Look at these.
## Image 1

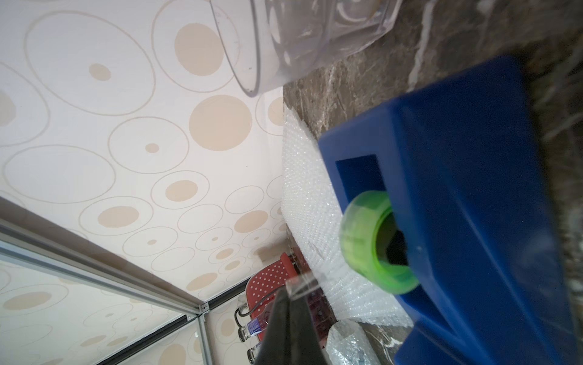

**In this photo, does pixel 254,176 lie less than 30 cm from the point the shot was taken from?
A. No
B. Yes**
A.

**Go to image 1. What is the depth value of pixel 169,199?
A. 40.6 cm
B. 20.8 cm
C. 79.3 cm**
A.

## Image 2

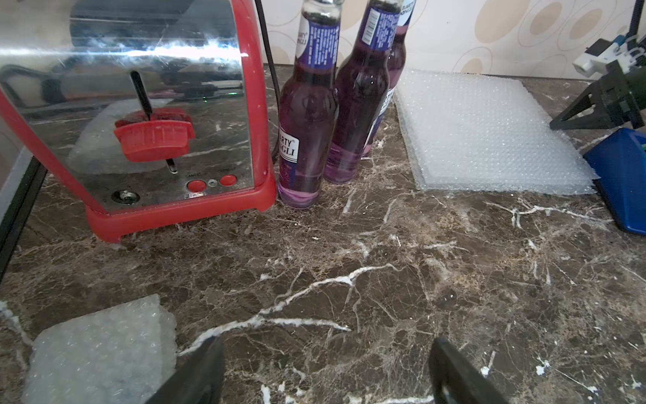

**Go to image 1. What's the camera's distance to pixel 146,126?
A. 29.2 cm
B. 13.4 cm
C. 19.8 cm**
A.

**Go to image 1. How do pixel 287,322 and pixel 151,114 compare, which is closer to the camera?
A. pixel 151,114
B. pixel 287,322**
B.

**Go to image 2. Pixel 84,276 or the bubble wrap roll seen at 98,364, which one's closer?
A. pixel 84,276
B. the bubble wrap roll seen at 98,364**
B.

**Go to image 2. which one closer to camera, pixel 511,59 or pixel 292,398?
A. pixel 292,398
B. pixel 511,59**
A.

